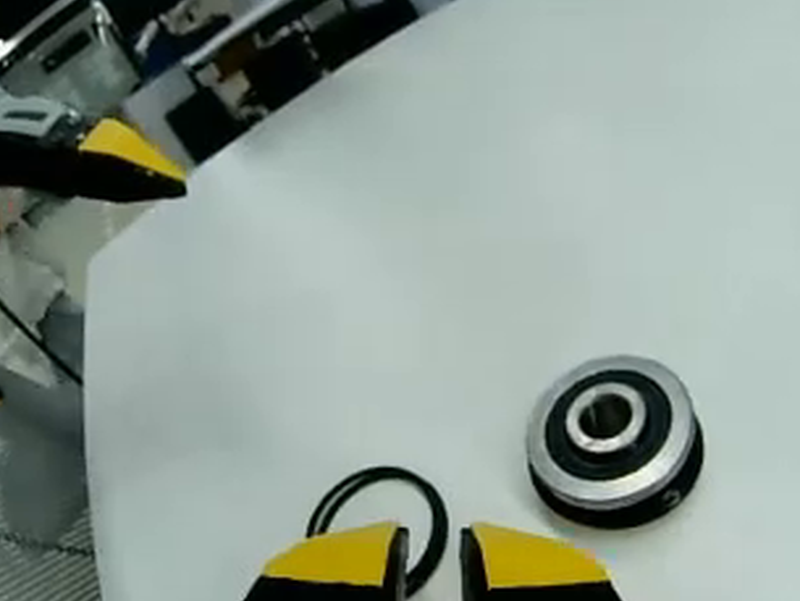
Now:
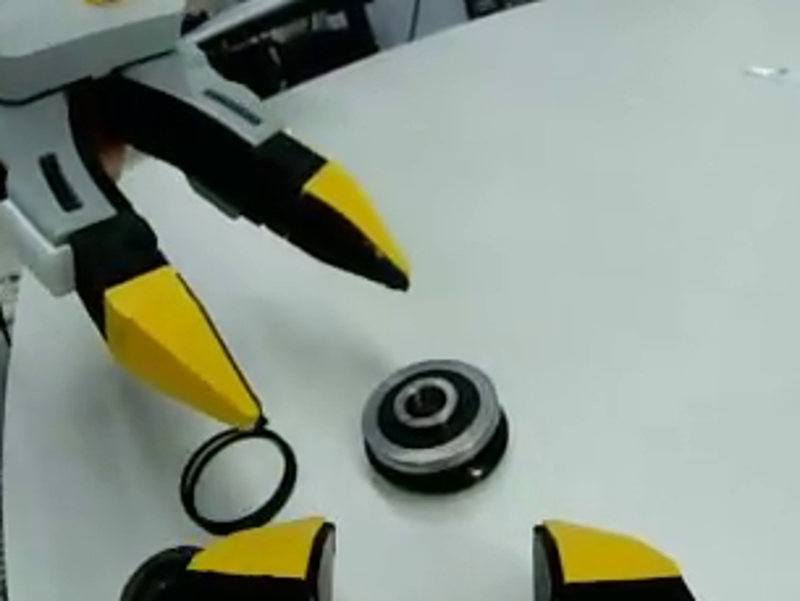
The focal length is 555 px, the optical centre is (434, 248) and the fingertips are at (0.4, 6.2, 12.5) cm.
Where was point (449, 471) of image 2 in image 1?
[645, 501]
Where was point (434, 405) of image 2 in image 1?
[617, 421]
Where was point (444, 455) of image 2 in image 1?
[641, 485]
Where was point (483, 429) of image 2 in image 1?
[681, 445]
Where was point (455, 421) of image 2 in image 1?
[646, 439]
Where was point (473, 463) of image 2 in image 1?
[670, 487]
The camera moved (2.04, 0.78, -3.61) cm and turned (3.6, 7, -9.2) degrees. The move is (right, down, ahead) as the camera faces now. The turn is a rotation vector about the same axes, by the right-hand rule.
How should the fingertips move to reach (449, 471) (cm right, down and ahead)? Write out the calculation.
Same point in image 1: (645, 501)
Lens distortion: too large to triangulate
Depth ≈ 15.0 cm
Right of the camera ≈ 0.4 cm
Down from the camera ≈ 6.4 cm
Offset = (right, down, depth) - fingertips = (0.4, 6.4, 15.0) - (0.4, 6.2, 12.5) = (0.0, 0.2, 2.5) cm
Between the fingers? no
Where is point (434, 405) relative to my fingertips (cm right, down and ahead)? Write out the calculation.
Same point in image 1: (617, 421)
Lens distortion: too large to triangulate
Depth ≈ 16.3 cm
Right of the camera ≈ 0.0 cm
Down from the camera ≈ 4.8 cm
Offset = (right, down, depth) - fingertips = (0.0, 4.8, 16.3) - (0.4, 6.2, 12.5) = (-0.4, -1.4, 3.8) cm
Between the fingers? no
